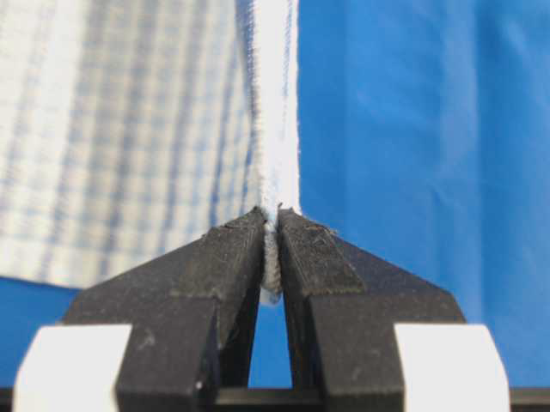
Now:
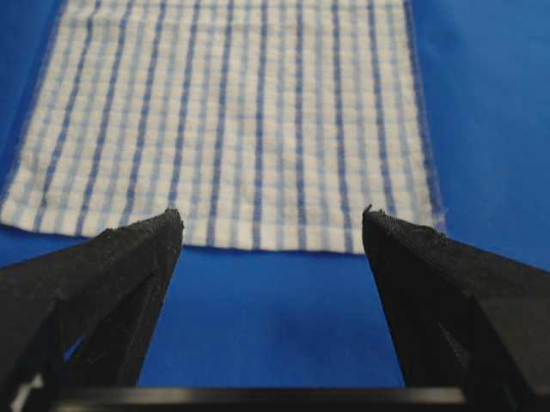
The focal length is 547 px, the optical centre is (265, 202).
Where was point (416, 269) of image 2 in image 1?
on the gripper
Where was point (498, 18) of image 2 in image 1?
out of view
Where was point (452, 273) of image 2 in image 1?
on the gripper
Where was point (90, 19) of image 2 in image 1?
out of view
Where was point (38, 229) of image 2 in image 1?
out of view
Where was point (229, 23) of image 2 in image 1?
out of view
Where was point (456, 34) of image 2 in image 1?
out of view
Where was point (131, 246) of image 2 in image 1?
on the gripper
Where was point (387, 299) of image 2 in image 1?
on the gripper
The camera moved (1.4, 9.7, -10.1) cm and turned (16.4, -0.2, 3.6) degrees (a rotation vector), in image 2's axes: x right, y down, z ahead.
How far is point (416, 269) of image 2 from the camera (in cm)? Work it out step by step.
Match in image 1: it moves with the camera, so can't triangulate
Depth ≈ 11.8 cm
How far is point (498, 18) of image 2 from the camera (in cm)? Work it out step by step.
Match in image 1: out of view, so can't triangulate
Depth ≈ 38.5 cm
